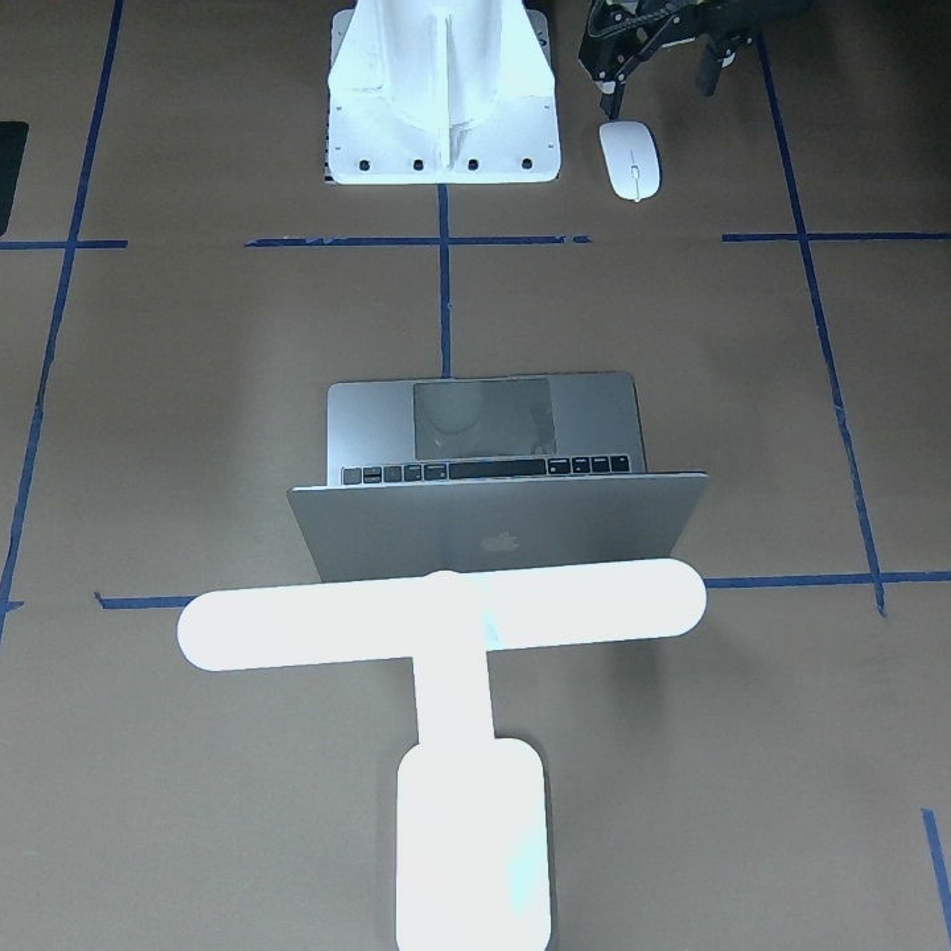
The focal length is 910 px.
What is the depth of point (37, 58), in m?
1.076
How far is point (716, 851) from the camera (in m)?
0.754
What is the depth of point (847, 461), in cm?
91.3
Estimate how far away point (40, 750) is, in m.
0.763
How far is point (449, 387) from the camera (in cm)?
91.4
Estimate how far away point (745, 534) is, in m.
0.874
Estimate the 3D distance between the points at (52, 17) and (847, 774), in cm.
122.5
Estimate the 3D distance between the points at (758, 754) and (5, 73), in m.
1.115
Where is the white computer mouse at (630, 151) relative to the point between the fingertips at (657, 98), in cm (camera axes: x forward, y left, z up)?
25.8, -1.1, 4.9
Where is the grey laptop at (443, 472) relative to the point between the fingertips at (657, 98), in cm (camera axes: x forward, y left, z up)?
10.3, 18.8, -31.4
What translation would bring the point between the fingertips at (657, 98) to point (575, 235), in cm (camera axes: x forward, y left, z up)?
24.0, 5.2, -5.1
